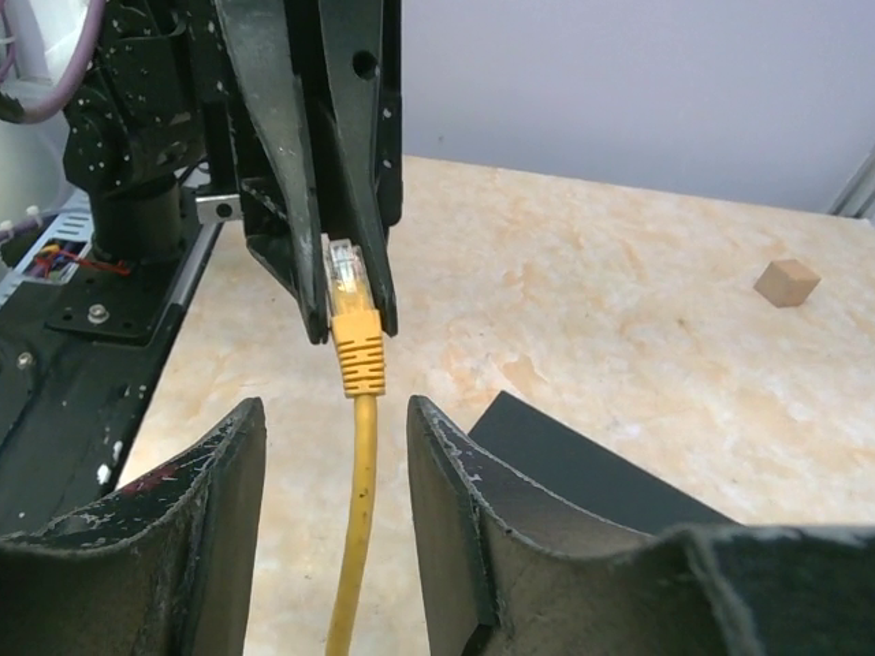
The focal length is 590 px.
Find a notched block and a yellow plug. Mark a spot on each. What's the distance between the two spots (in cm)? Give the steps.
Notched block: pixel (786, 283), depth ~ 51.0 cm
Yellow plug: pixel (356, 321), depth ~ 15.5 cm
Difference across the image ~ 37.8 cm
Depth difference = 51.0 - 15.5 = 35.5 cm
Total distance = sqrt(difference across the image**2 + depth difference**2) = sqrt(37.8**2 + 35.5**2) = 51.9 cm
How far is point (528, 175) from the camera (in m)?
0.653
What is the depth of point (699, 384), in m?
0.431
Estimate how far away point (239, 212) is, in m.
0.225
